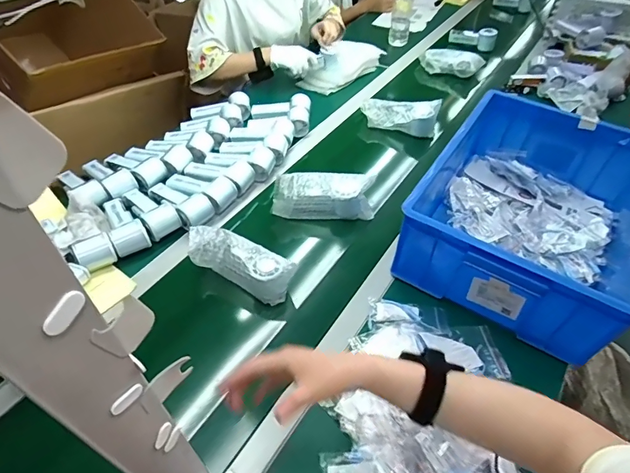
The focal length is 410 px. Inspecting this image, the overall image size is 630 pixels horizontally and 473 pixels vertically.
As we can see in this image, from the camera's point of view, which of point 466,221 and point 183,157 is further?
point 183,157

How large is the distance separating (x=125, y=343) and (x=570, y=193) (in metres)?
0.92

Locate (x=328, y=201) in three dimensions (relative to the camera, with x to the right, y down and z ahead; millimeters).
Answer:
(27, -71, 817)

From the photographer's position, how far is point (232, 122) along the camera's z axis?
1.01 meters

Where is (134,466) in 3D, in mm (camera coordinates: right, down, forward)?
(-110, 140, 248)

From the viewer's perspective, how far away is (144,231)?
743 mm

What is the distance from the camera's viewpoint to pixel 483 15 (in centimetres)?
167.4

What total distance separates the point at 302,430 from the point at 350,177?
1.595ft

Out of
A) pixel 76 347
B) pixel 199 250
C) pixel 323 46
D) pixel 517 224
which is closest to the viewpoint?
pixel 76 347

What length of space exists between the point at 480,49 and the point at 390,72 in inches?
14.60

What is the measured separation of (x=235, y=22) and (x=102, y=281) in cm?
81.2

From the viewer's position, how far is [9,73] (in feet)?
3.28

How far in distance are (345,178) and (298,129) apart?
26.0 centimetres

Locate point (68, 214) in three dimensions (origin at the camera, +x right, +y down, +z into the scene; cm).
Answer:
(-47.8, -4.3, 78.8)

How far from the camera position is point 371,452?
51.3 cm

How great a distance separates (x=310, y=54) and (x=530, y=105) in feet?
1.99

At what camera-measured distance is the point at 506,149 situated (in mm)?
924

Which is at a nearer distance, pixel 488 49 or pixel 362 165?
pixel 362 165

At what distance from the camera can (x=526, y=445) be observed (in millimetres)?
365

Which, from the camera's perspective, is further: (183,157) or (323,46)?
(323,46)

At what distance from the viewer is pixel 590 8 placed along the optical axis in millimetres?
1199

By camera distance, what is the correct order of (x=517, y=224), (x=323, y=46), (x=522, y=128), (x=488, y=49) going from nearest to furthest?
1. (x=517, y=224)
2. (x=522, y=128)
3. (x=323, y=46)
4. (x=488, y=49)

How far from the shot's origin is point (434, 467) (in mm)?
496
